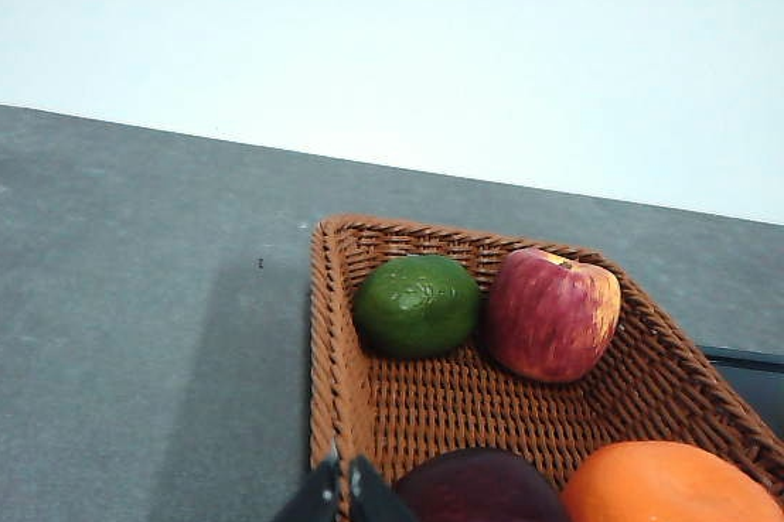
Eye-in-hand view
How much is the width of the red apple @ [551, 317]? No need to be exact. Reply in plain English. Around 67 millimetres across.
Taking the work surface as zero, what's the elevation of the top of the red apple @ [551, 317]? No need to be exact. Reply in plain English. It reaches 82 millimetres.
